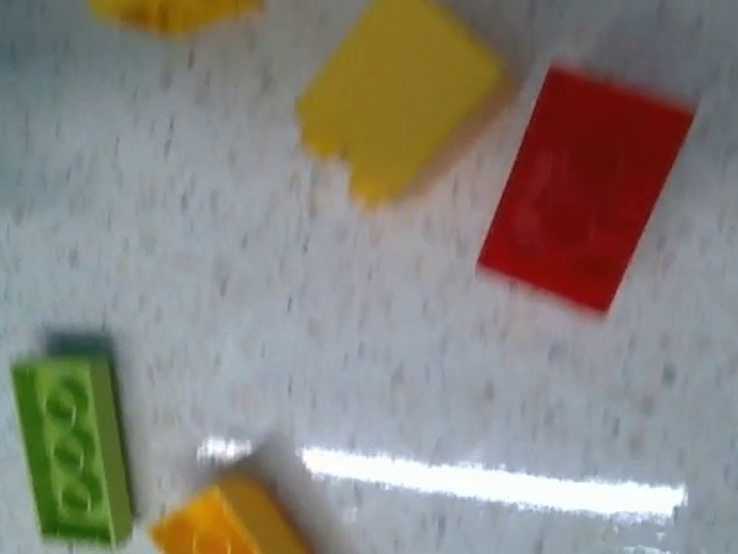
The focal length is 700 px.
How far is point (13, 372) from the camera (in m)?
0.223
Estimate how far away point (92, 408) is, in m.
0.218
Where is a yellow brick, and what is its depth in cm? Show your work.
Pixel: (397, 84)
Endpoints: (341, 159), (463, 21)
Apparent size = sqrt((463 - 341)^2 + (159 - 21)^2) = 184 px
Physical size ≈ 3.9 cm
Depth = focal length * physical size / apparent size = 700 * 3.9 / 184 = 14.8 cm
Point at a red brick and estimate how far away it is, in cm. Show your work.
Pixel: (585, 183)
Endpoints: (547, 292), (623, 85)
Apparent size = sqrt((623 - 547)^2 + (292 - 85)^2) = 221 px
Physical size ≈ 4.6 cm
Depth = focal length * physical size / apparent size = 700 * 4.6 / 221 = 14.6 cm
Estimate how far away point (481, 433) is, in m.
0.196
